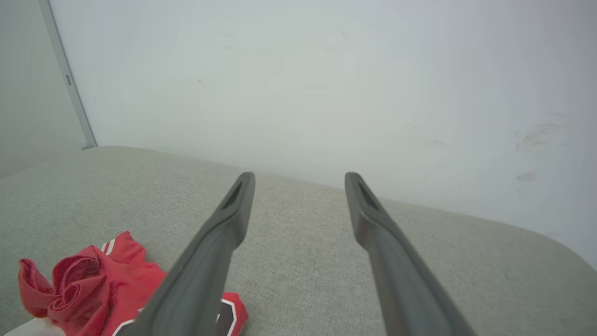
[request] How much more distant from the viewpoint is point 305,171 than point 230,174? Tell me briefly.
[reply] by 18.2 centimetres
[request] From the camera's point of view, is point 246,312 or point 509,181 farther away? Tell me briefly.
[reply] My answer is point 509,181.
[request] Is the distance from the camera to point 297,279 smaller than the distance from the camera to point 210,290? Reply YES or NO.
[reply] NO
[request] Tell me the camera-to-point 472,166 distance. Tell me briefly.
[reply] Roughly 52.7 centimetres from the viewpoint.
